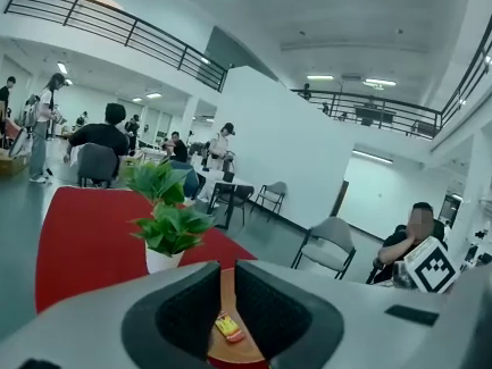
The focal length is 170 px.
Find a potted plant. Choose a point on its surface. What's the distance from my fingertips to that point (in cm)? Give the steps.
Where the fingertips would meet: pixel (235, 259), depth ≈ 11.0 cm
Potted plant: pixel (174, 229), depth ≈ 37.8 cm
Forward = object depth - fingertip depth = 37.8 - 11.0 = 26.8 cm
Right of the fingertips ≈ -12.0 cm
Down from the fingertips ≈ 6.0 cm
Distance = sqrt(forward^2 + right^2 + down^2) = sqrt(26.8^2 + (-12.0)^2 + 6.0^2) = 30.0 cm
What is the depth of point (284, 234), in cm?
301.1
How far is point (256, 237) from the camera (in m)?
2.624
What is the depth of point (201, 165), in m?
2.218
